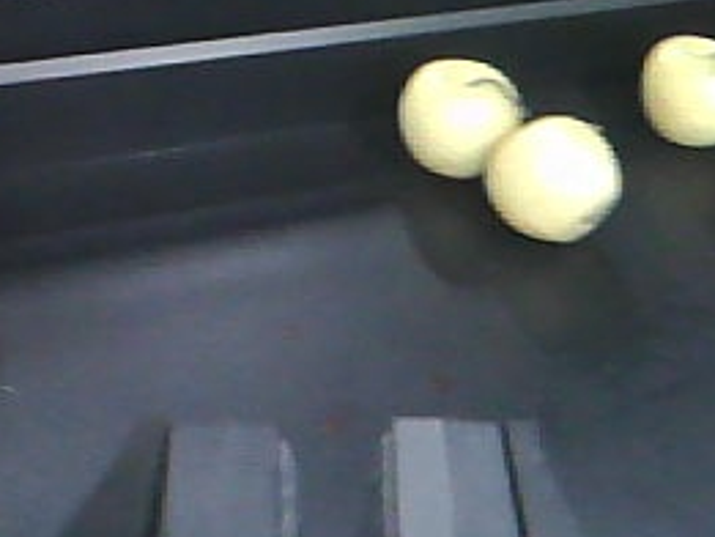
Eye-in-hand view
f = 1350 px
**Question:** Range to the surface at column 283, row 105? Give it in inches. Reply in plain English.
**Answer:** Measured from the camera, the surface at column 283, row 105 is 37.0 in away.

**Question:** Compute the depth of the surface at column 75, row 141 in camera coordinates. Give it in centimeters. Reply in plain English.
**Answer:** The surface at column 75, row 141 sits 88.8 cm from the camera.

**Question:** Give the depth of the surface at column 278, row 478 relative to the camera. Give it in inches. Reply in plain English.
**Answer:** The surface at column 278, row 478 is at a depth of 4.1 in.

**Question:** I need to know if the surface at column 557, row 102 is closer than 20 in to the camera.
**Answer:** no

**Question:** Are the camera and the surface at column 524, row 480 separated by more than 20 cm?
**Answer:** no

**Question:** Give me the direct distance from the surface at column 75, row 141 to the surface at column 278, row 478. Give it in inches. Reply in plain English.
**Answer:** A string stretched from the surface at column 75, row 141 to the surface at column 278, row 478 would measure 31.9 in.

